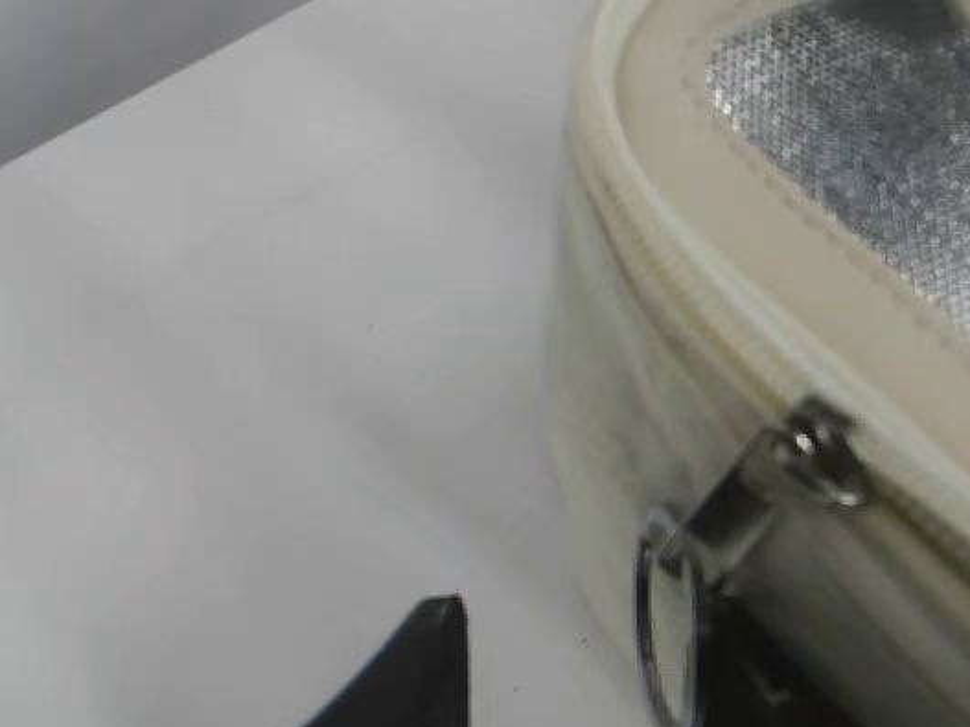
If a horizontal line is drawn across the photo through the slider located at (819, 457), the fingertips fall below it.
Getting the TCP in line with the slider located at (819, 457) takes 2.3cm to the right and 3.7cm up.
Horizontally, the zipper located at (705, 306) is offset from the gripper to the right.
